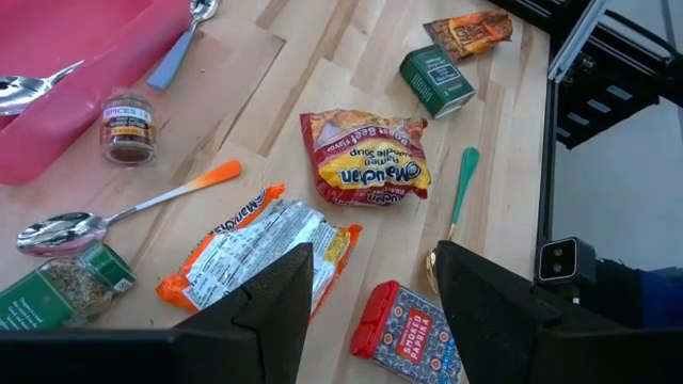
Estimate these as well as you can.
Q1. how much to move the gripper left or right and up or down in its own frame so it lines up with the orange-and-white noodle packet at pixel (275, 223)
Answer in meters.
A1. 0.067 meters to the left / 0.064 meters down

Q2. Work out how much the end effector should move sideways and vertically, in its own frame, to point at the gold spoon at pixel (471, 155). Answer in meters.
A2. 0.143 meters to the right / 0.043 meters down

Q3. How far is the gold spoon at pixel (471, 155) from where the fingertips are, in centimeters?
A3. approx. 35.1 centimeters

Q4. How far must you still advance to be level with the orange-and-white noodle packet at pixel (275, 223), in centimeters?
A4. approx. 16.4 centimeters

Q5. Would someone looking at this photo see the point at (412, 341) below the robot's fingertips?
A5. yes

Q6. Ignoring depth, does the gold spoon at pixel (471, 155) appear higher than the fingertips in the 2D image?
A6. yes

